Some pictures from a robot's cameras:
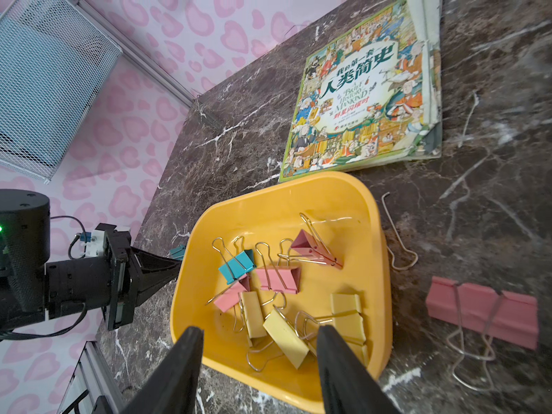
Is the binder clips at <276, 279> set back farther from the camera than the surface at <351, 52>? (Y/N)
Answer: N.
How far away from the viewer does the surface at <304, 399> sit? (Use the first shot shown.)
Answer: ~5.9 inches.
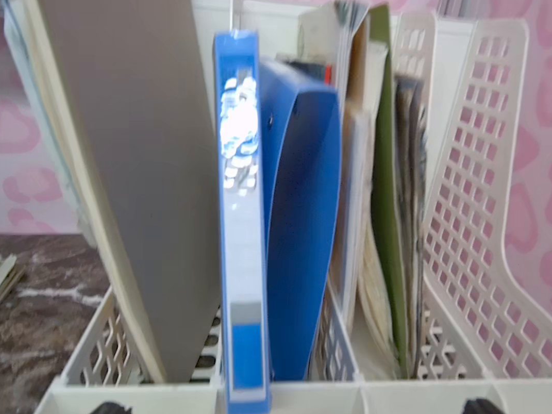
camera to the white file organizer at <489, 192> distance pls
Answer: ~12.5 inches.
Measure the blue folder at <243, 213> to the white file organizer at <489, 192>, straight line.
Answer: ~10.8 inches.
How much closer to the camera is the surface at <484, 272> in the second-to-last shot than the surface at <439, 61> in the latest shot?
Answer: 7.1 inches.
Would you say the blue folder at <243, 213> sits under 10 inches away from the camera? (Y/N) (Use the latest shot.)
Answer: Y.
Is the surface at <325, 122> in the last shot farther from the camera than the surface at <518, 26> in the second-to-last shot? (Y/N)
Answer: N.
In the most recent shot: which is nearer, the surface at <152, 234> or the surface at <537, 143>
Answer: The surface at <152, 234>.
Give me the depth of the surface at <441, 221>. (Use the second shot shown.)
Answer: ~15.6 inches.
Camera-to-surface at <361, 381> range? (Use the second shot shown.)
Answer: ~7.6 inches.
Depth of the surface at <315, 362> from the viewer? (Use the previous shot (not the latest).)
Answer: ~8.3 inches.
